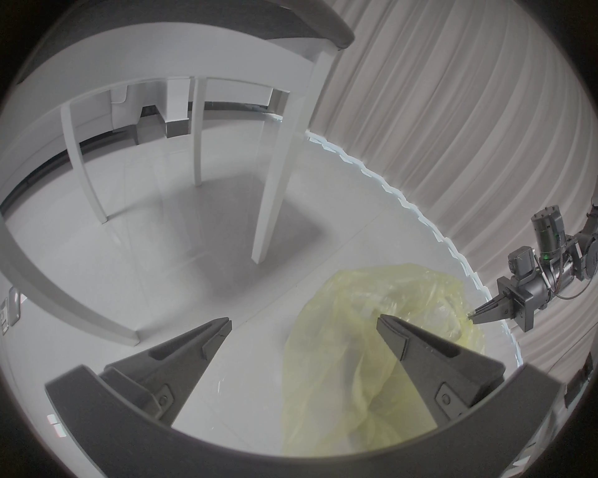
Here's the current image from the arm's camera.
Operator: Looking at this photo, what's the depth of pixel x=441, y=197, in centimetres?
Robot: 90.7 cm.
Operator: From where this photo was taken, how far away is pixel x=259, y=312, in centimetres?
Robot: 32.3 cm.
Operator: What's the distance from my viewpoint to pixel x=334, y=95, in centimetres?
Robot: 110.7 cm.
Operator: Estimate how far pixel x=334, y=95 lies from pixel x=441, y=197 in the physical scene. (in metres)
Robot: 1.217 m.
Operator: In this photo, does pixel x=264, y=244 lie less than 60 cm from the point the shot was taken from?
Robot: Yes.
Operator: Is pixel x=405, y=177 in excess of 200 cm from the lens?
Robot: No.
